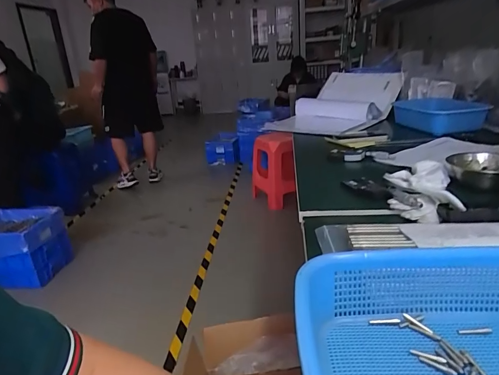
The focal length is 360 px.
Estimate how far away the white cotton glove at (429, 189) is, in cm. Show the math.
Endpoints: (390, 207), (450, 180)
Real size ≈ 11.6 cm
Size in the image = √((450 - 390)² + (207 - 180)²) = 66 px
Depth = focal length · real size / size in the image = 360 · 11.6 / 66 = 63.3 cm
